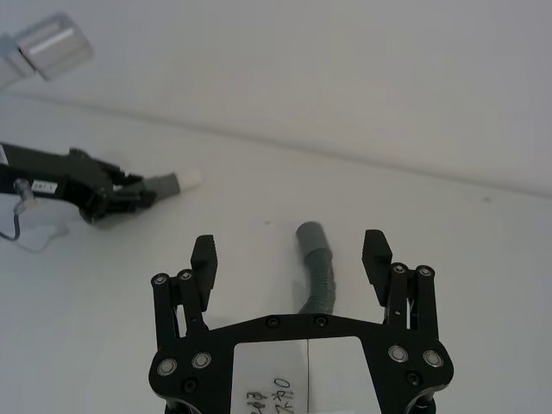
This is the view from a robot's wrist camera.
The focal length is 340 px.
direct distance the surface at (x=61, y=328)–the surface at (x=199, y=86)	31.9 cm
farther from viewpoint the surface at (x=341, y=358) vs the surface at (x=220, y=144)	the surface at (x=220, y=144)
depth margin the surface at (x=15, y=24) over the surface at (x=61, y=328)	18.5 cm
